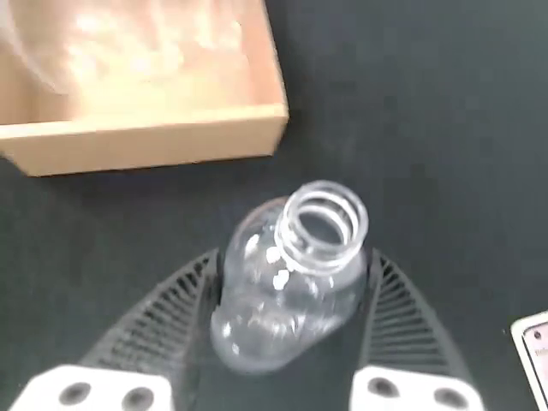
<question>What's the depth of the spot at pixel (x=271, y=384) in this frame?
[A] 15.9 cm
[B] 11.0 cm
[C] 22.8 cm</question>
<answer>[C]</answer>
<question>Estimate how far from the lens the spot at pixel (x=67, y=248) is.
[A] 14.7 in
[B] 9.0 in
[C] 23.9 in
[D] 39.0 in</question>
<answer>[B]</answer>
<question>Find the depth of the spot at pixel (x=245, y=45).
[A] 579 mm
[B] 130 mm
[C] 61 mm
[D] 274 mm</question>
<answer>[D]</answer>
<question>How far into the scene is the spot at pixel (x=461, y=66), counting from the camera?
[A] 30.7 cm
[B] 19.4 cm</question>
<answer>[A]</answer>
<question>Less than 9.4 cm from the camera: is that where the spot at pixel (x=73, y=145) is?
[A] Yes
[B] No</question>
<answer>[B]</answer>
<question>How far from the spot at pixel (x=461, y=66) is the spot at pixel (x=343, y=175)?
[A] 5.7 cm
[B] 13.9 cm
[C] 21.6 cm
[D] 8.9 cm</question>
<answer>[B]</answer>
